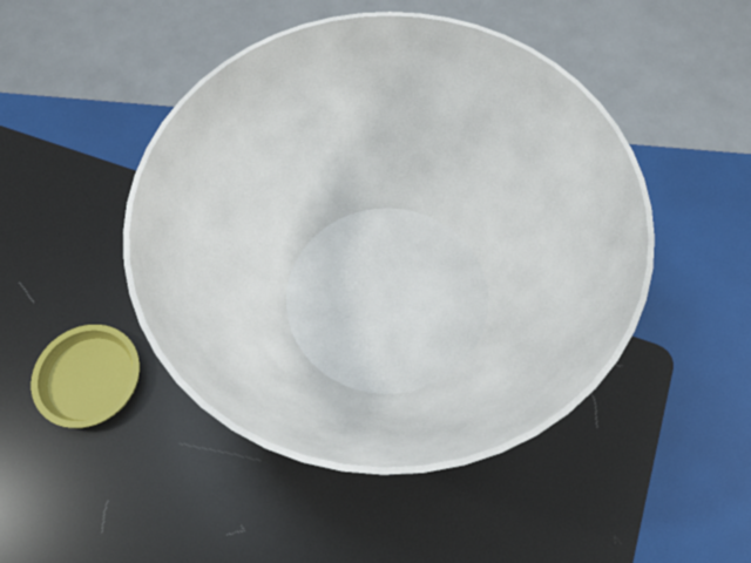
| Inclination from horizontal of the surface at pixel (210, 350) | 60° |
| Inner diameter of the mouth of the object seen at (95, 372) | 0.050 m |
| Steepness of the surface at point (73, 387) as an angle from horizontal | 0° |
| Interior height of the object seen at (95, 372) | 0.007 m |
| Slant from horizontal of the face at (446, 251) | 0° |
